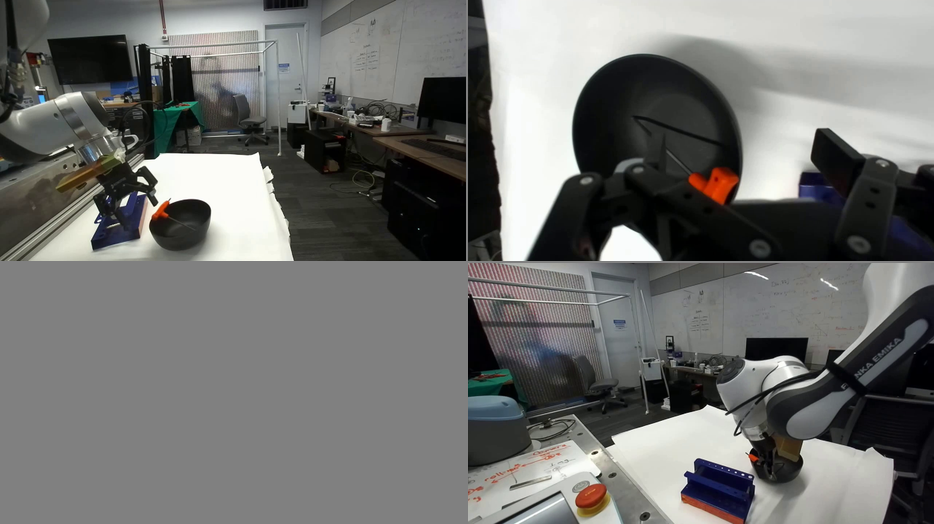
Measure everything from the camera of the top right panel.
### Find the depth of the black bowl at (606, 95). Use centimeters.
26.8 cm

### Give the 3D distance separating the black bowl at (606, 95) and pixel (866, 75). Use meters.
0.235 m

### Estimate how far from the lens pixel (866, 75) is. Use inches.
8.6 in

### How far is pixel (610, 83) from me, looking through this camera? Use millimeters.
261 mm

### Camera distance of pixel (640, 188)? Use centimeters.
10.5 cm

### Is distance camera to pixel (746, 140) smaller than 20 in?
yes

